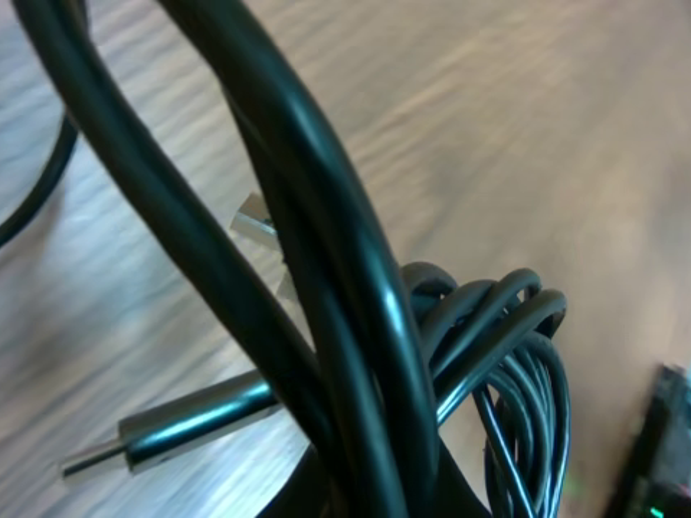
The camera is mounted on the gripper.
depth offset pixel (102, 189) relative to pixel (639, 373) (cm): -21.9
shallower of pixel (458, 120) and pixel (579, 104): pixel (458, 120)
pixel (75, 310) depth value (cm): 19.0
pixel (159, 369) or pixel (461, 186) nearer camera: pixel (159, 369)
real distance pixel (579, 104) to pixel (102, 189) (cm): 38.0
